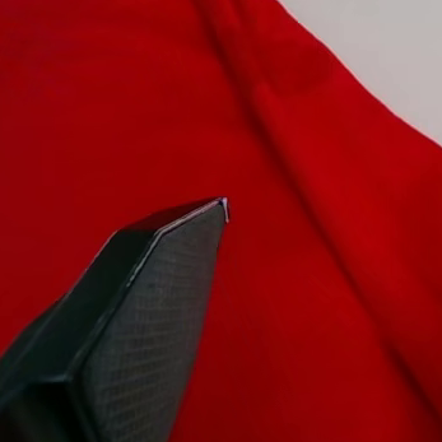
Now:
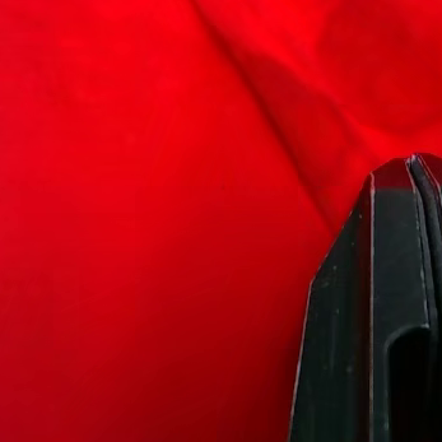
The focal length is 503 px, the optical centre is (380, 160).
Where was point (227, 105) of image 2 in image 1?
[175, 77]
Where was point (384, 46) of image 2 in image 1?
[257, 46]
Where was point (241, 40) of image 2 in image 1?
[181, 44]
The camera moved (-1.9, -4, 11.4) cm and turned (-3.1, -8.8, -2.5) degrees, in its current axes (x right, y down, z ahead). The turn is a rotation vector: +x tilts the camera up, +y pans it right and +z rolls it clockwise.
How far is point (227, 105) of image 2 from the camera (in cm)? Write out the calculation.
Same point in image 1: (175, 77)
Lens distortion: small
Corrected for the turn = (175, 77) rotated by (3.1, 8.8, 2.5) degrees = (263, 46)
Shift in y = 46 - 105 = -59 px
Pixels from centre = 46 - 160 = -114 px
Depth = (focal length * move down - pixels from centre * move ahead) / shift = (503 * (-4) - (-114) * 11.4) / (-59) = (-2012 - (-1299.6)) / (-59) = -712.4 / (-59) = 12.1 cm
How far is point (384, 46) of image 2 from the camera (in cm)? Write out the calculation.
Same point in image 1: (257, 46)
Lens distortion: small
Corrected for the turn = (257, 46) rotated by (3.1, 8.8, 2.5) degrees = (341, 17)
Shift in x = 341 - 384 = -43 px
Pixels from centre = 341 - 380 = -39 px
Depth = (focal length * move right - pixels from centre * move ahead) / shift = (503 * (-1.9) - (-39) * 11.4) / (-43) = (-955.7 - (-444.6)) / (-43) = -511.1 / (-43) = 11.9 cm
